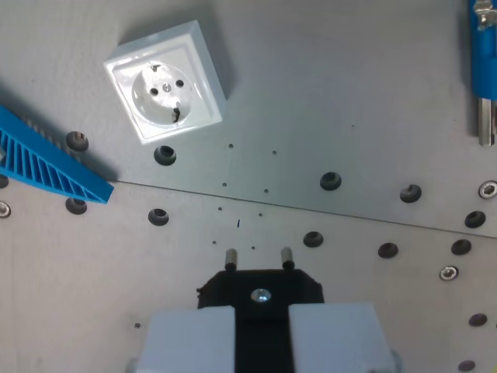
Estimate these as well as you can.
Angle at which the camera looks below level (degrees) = 62
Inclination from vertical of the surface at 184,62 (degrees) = 88
